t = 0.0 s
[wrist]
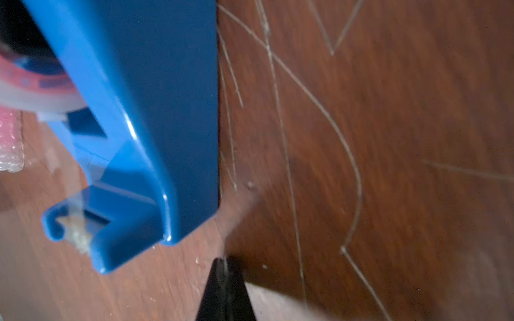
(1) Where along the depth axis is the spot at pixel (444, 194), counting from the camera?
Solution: The range from the camera to the spot at pixel (444, 194) is 6.1 cm.
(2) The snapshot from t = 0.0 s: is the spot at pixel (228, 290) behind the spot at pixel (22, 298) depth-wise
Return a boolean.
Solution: False
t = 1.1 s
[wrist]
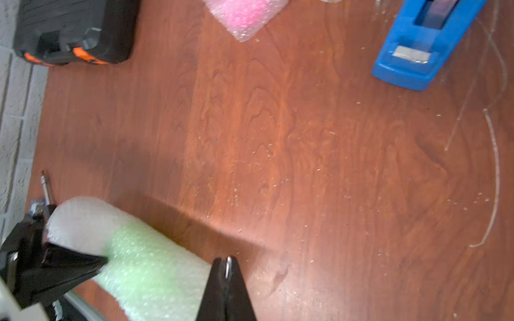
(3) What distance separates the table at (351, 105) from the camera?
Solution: From the lens, the table at (351, 105) is about 26.0 cm away.
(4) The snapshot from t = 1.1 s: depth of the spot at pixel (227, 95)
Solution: The scene depth at the spot at pixel (227, 95) is 31.4 cm.
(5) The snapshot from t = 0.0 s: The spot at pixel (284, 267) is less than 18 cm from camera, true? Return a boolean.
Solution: True
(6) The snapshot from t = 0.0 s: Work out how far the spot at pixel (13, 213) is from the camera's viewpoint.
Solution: Seen from the camera, the spot at pixel (13, 213) lies at a depth of 22.0 cm.
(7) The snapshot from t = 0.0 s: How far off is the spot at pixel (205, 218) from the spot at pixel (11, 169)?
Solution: The straight-line distance between the spot at pixel (11, 169) and the spot at pixel (205, 218) is 21.5 cm.
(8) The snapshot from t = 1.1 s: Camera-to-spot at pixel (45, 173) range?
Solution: The spot at pixel (45, 173) has a depth from the camera of 48.1 cm.
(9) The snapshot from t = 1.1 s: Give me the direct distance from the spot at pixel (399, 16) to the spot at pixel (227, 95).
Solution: The real-world distance between the spot at pixel (399, 16) and the spot at pixel (227, 95) is approximately 20.3 cm.
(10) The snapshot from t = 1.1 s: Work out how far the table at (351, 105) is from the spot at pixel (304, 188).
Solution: The actual distance between the table at (351, 105) and the spot at pixel (304, 188) is close to 10.3 cm.
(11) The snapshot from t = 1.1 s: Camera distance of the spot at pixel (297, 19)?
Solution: By my estimate, the spot at pixel (297, 19) is 28.3 cm from the camera.
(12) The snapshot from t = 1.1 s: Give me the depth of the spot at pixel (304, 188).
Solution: The spot at pixel (304, 188) sits 27.4 cm from the camera.
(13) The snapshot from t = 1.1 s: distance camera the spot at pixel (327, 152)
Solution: Looking through the camera, the spot at pixel (327, 152) is about 26.7 cm away.
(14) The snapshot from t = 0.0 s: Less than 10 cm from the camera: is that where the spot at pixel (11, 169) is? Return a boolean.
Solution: False
